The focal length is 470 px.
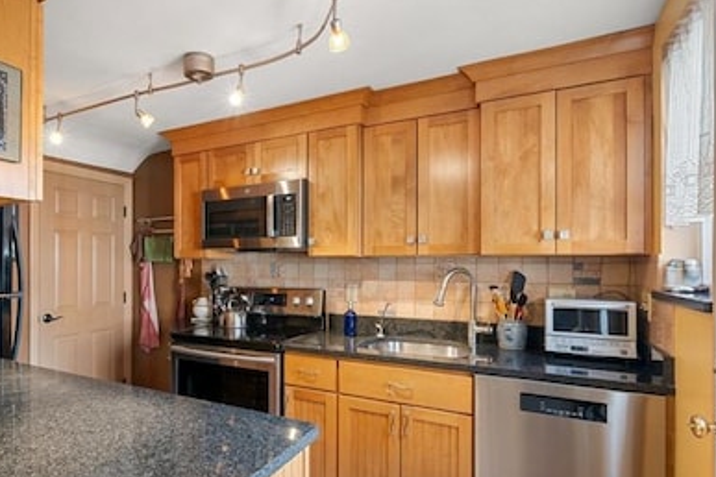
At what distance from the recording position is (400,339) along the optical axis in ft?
9.25

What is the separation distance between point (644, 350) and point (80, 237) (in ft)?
11.5

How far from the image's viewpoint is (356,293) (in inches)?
120

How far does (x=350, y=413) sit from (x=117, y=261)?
2427 mm

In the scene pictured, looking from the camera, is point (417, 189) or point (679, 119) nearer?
point (679, 119)

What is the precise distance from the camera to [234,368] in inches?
102

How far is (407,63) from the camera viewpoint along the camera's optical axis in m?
2.38

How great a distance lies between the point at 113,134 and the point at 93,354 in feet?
5.56

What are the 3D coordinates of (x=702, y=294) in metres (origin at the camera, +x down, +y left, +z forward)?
(0.19, -1.06, 1.73)

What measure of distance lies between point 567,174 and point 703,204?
0.76 meters

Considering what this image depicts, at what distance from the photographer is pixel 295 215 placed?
2757mm

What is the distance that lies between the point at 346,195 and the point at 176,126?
4.27 ft

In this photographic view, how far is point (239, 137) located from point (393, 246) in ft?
3.99

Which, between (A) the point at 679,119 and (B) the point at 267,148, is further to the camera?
(B) the point at 267,148

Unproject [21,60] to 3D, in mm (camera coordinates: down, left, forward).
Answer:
(-460, 866, 1102)

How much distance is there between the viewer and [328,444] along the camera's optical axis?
7.84 feet

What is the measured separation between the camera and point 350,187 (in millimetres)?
2742

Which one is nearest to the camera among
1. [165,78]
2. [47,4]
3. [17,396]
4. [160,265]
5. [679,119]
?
[17,396]

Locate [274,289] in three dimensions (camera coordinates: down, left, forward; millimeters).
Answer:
(361, 603, 3227)

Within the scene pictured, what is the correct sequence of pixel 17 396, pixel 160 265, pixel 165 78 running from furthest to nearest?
pixel 160 265 > pixel 165 78 > pixel 17 396

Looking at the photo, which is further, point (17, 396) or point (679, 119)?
point (679, 119)

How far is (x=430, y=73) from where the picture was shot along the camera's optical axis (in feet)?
8.24

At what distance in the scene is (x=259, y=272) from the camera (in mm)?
3336
